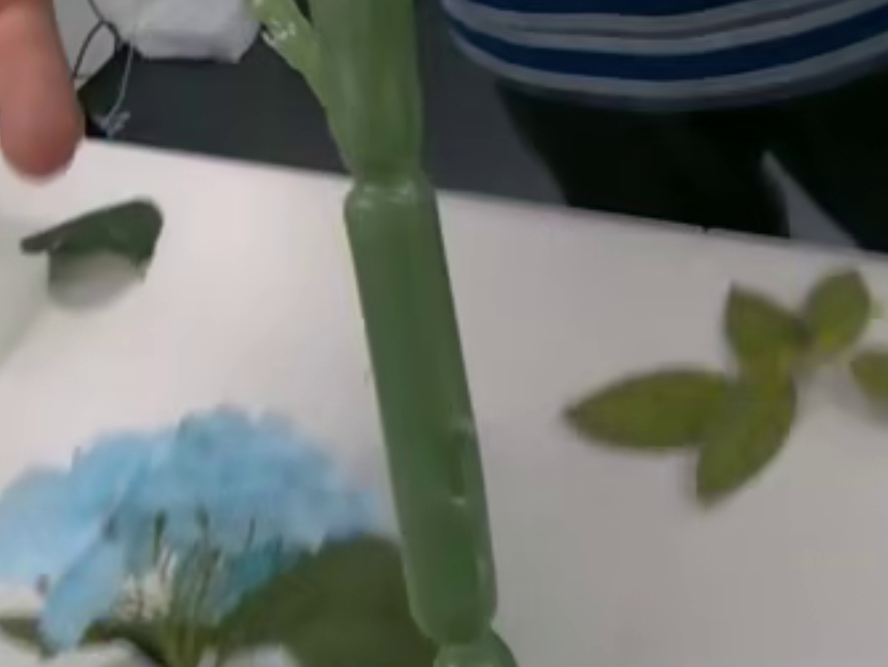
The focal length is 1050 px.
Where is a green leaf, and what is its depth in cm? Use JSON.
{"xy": [676, 405], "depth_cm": 44.6}
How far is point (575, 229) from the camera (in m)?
0.539
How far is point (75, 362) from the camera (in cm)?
62.5
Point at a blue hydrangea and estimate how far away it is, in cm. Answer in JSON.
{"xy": [229, 498], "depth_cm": 36.0}
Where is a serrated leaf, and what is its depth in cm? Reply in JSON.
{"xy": [756, 421], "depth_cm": 41.9}
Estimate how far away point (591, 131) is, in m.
0.661
